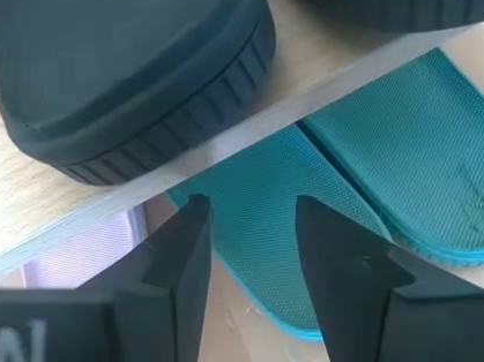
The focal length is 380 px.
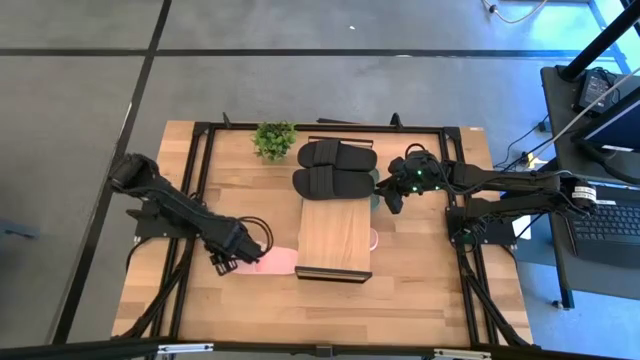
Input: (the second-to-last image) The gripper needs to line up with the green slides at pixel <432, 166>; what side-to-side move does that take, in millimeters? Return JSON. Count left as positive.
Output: {"left_mm": -101}
